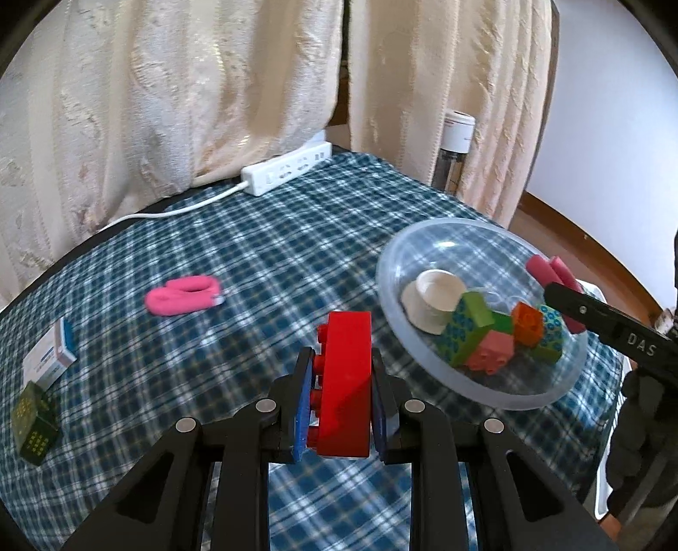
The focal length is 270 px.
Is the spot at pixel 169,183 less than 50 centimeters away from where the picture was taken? Yes
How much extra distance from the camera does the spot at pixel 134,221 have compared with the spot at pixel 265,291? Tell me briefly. About 9.7 centimeters.
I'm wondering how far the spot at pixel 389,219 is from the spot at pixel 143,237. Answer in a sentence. I'd say 36.0 centimeters.
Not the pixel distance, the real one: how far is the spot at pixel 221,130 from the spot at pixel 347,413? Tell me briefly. About 47.7 centimeters.
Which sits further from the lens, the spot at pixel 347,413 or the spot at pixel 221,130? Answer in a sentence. The farther one is the spot at pixel 221,130.
